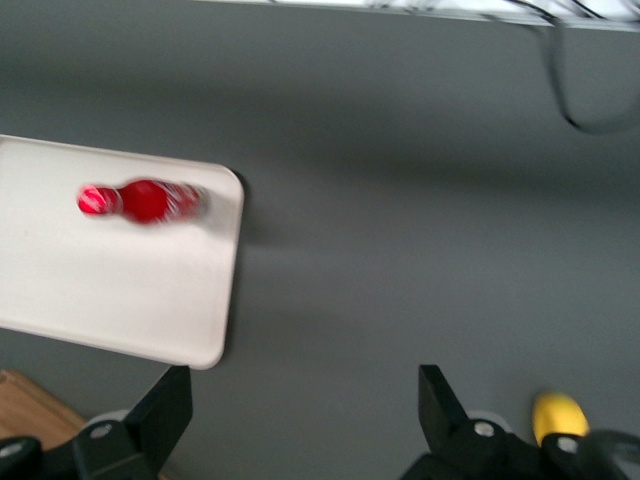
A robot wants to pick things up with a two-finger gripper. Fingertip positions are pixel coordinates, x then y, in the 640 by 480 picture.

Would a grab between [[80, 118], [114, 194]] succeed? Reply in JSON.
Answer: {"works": false, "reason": "finger_hits_object"}

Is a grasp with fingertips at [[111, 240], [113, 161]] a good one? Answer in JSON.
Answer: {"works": true}

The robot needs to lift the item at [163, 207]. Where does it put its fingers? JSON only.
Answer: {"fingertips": [[124, 228], [125, 175]]}

